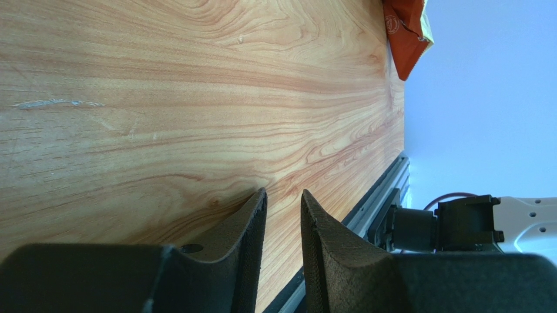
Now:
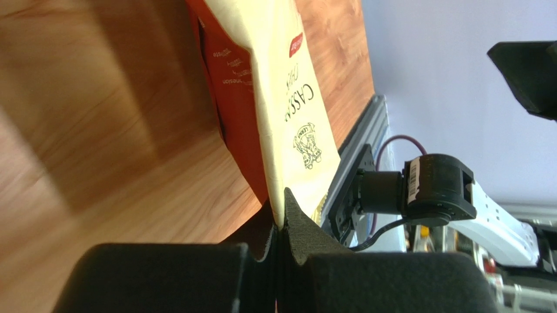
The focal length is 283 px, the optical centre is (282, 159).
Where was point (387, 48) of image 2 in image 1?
[418, 114]
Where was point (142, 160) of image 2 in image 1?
[286, 79]
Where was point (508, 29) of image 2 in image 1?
[529, 116]
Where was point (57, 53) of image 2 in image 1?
out of view
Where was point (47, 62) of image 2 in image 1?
out of view
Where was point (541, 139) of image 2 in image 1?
out of view
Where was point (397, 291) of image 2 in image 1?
on the gripper
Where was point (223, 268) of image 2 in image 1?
on the gripper
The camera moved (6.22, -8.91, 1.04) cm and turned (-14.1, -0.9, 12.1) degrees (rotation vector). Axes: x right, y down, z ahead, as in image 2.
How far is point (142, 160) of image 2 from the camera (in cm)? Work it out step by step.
In image 1: (286, 79)
Lens distortion: small
Corrected for the turn = (286, 79) rotated by (14.1, 0.9, -12.1) degrees = (265, -2)
Disparity in y = -2 − 160 = -162 px
Pixels from centre = -2 − 159 = -161 px
Depth = (focal length × move down − pixels from centre × move ahead) ÷ disparity = (283 × (-8.91) − (-161) × 1.04) ÷ (-162) = (-2521.53 − (-167.44)) ÷ (-162) = -2354.09 ÷ (-162) = 14.5 cm
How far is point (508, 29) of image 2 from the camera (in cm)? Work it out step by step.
In image 1: (529, 116)
Lens distortion: small
Corrected for the turn = (529, 116) rotated by (14.1, 0.9, -12.1) degrees = (538, -20)
Disparity in y = -20 − 29 = -49 px
Pixels from centre = -20 − 159 = -179 px
Depth = (focal length × move down − pixels from centre × move ahead) ÷ disparity = (283 × (-8.91) − (-179) × 1.04) ÷ (-49) = (-2521.53 − (-186.16)) ÷ (-49) = -2335.37 ÷ (-49) = 47.7 cm
